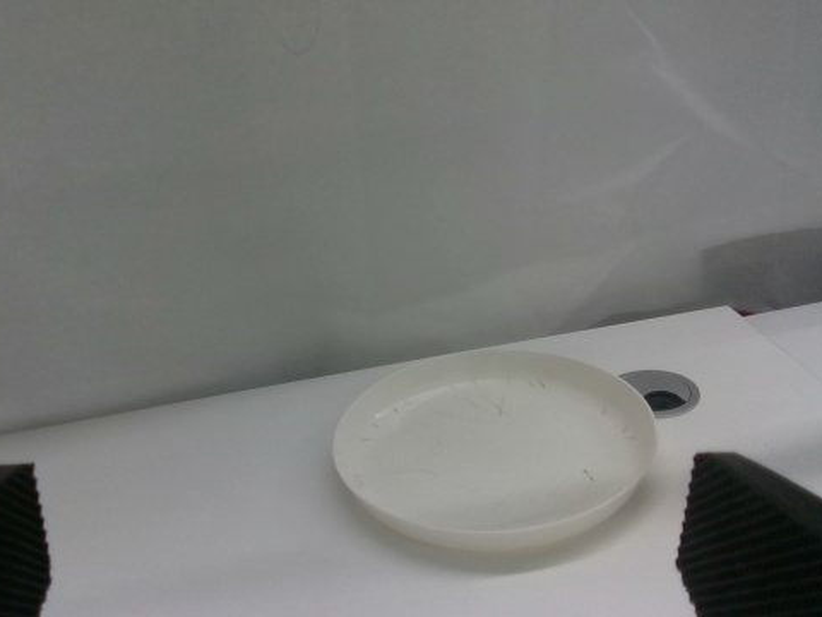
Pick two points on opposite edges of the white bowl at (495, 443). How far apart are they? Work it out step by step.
Real size ≈ 17.5 cm
Edges: (334, 450), (655, 450)
Size in the image = 655 − 334 = 321 px
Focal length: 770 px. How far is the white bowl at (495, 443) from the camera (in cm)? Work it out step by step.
Depth = focal length × real size ÷ size in the image = 770 × 17.5 ÷ 321 = 42.0 cm
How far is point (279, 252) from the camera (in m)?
0.565
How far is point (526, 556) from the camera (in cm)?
37.5
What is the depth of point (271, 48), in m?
0.505
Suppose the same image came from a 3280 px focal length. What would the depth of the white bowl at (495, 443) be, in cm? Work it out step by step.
Depth = focal length × real size ÷ size in the image = 3280 × 17.5 ÷ 321 = 178.8 cm
